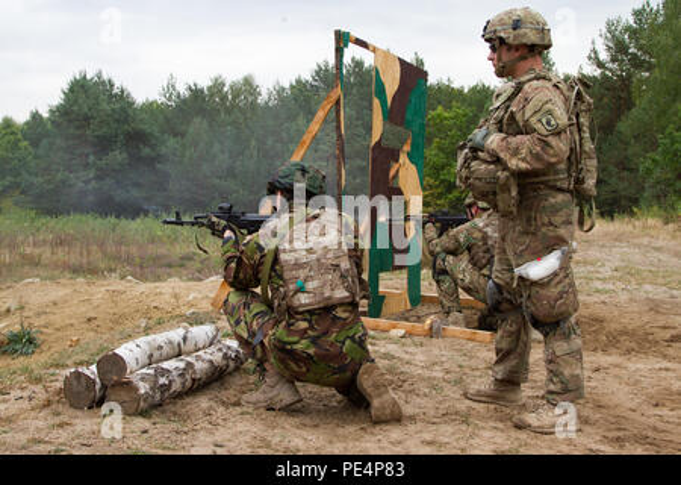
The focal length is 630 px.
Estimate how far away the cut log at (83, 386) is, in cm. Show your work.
Edges: (83, 366), (83, 409)
Actual span ≈ 24.4 cm
Apparent span = 409 − 366 = 43 px
Distance from the camera = focal length × actual span ÷ apparent span = 630 × 24.4 ÷ 43 = 357.5 cm
